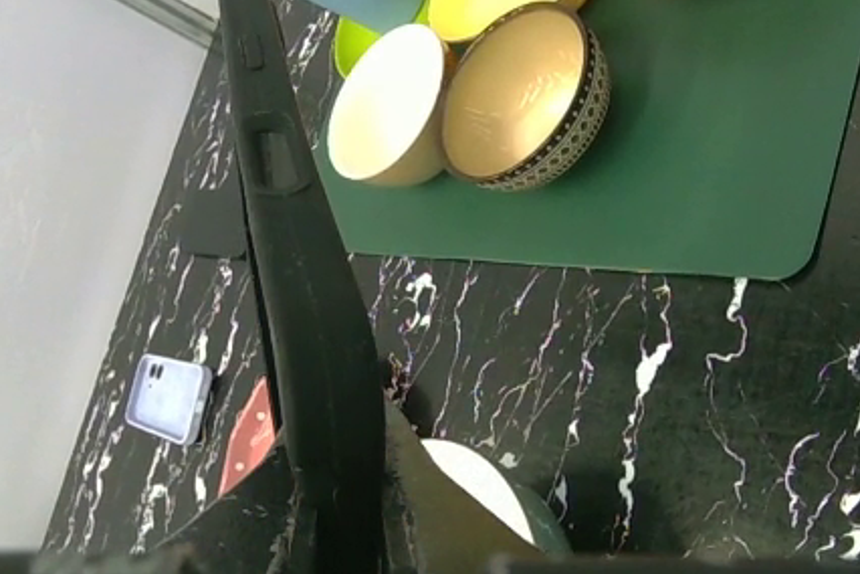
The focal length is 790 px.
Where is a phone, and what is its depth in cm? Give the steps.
Pixel: (170, 391)
Opposite edges: (160, 435), (177, 360)
Span in the image = √((177 − 160)² + (435 − 360)²) = 77 px
Physical span ≈ 7.6 cm
Distance from the camera = focal length × physical span / span in the image = 790 × 7.6 / 77 = 78.0 cm
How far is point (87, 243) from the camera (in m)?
0.975
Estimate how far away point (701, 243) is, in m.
0.399
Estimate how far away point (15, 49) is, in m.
0.904
